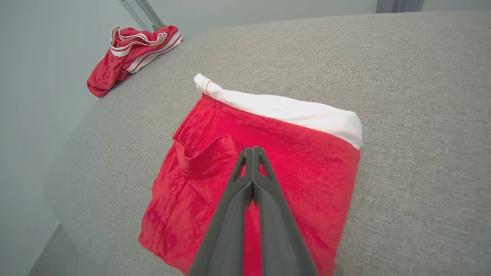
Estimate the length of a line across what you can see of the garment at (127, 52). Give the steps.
Physical span ≈ 10.9 cm
Edge pixels: (112, 29), (139, 69)
Span in pixels = √((139 - 112)² + (69 - 29)²) = 48 px
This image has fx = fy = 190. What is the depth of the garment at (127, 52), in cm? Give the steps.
Distance = focal length × physical span / span in pixels = 190 × 10.9 / 48 = 43.1 cm
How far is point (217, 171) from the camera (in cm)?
15.1
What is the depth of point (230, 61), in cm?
30.9
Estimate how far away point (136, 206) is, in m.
0.240
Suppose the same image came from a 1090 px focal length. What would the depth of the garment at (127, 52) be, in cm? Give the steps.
Distance = focal length × physical span / span in pixels = 1090 × 10.9 / 48 = 247.5 cm
